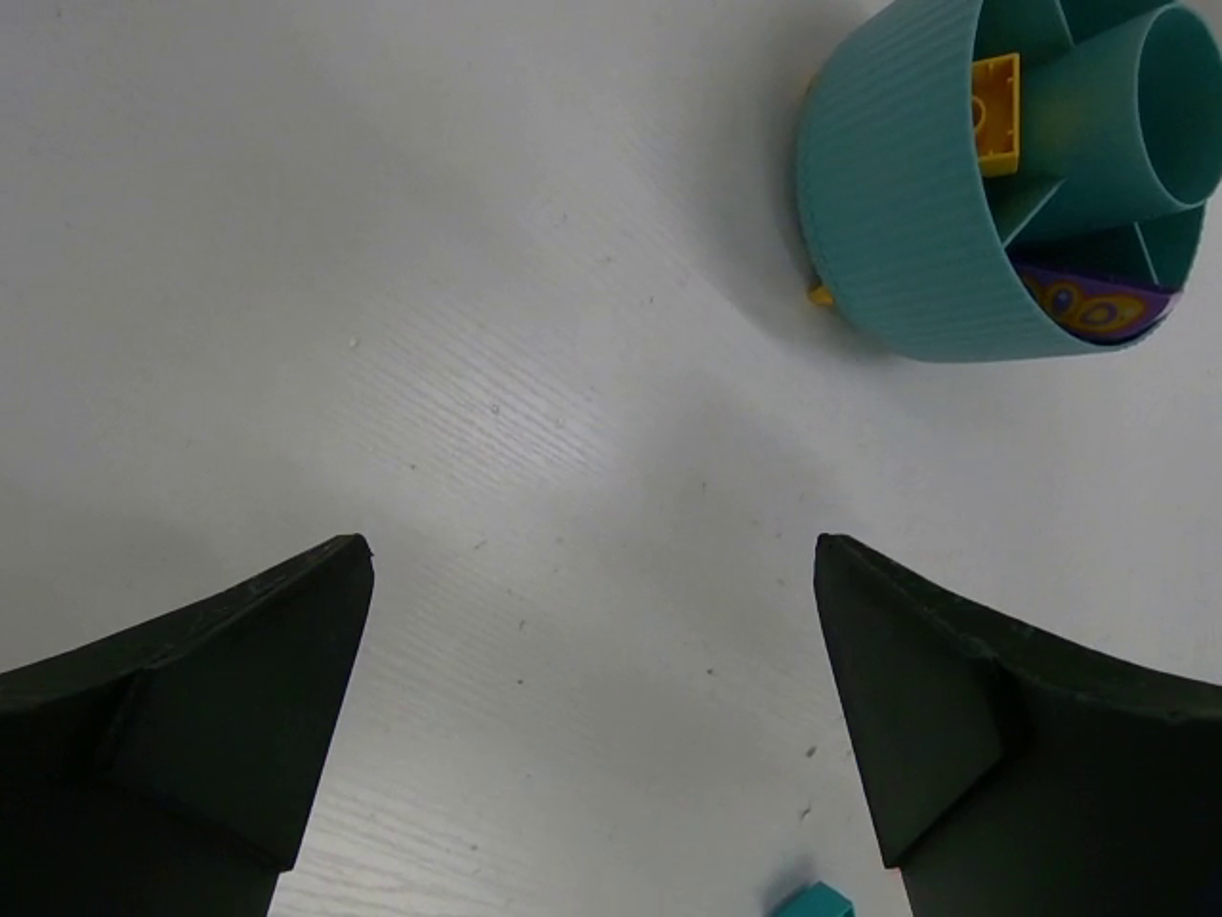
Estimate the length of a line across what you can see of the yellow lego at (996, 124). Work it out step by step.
Actual size ~ 3.5 cm
Edge pixels: (996, 58), (996, 174)
Size in the image = 174 - 58 = 116 px
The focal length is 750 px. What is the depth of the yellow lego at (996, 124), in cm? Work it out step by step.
Distance from the camera = focal length * actual size / size in the image = 750 * 3.5 / 116 = 22.6 cm
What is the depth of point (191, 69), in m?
0.205
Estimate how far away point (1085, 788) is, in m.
0.064
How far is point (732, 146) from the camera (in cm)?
29.6
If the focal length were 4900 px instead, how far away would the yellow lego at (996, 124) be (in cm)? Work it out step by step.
Distance from the camera = focal length * actual size / size in the image = 4900 * 3.5 / 116 = 147.8 cm
